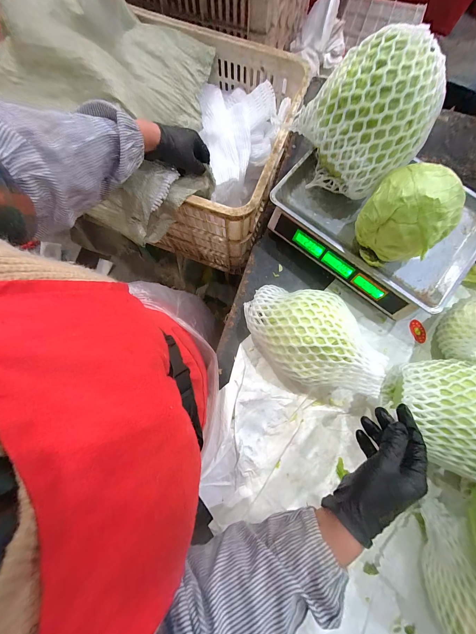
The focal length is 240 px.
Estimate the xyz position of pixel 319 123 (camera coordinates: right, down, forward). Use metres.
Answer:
(0.118, -0.279, 0.350)

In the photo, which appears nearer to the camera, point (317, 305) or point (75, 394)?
point (75, 394)

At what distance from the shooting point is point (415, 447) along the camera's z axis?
10.87 inches

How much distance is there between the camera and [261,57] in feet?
1.844

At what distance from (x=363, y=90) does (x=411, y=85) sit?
0.055m

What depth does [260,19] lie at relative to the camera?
570mm

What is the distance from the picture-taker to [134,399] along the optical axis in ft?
0.574

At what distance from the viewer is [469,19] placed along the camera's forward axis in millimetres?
1457

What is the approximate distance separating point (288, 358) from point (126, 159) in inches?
15.28

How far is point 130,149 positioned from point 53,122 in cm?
9.3

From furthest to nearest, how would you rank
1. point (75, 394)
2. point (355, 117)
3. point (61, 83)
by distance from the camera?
point (61, 83), point (355, 117), point (75, 394)

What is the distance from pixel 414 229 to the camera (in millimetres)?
316

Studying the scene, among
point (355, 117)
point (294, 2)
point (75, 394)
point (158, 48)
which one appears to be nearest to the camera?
point (75, 394)

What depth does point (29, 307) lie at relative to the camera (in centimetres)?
14.7

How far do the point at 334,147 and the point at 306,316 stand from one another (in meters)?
0.250

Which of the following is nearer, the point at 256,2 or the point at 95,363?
the point at 95,363

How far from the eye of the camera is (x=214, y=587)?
0.816 ft

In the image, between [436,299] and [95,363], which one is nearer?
[95,363]

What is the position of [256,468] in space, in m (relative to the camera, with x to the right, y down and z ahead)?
(0.032, 0.261, 0.416)

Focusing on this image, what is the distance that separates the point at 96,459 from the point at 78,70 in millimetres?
624

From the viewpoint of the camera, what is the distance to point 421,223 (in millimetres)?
309

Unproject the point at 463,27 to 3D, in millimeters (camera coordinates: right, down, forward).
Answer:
(1381, -1771, 1478)

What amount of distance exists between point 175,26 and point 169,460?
0.863 meters
